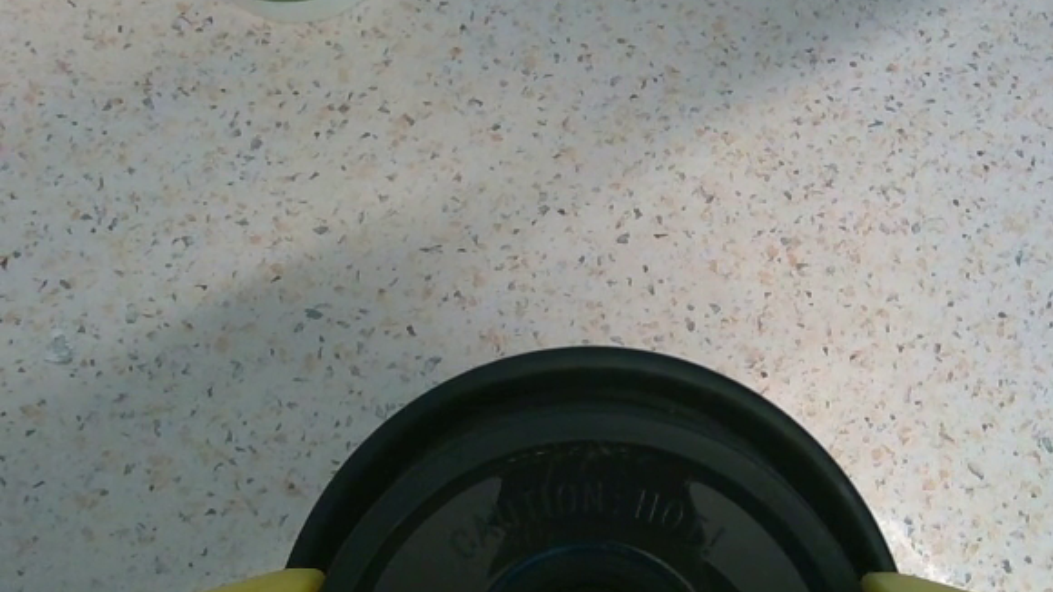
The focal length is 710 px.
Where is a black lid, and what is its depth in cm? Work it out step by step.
Pixel: (590, 554)
Edge pixels: (324, 568), (892, 565)
Apparent size = √((892 − 324)² + (568 − 565)²) = 568 px
Actual size ≈ 7.4 cm
Depth = focal length × actual size ÷ apparent size = 710 × 7.4 ÷ 568 = 9.2 cm
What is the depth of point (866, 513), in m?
0.098
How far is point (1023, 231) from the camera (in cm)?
23.6
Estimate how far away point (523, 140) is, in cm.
22.7
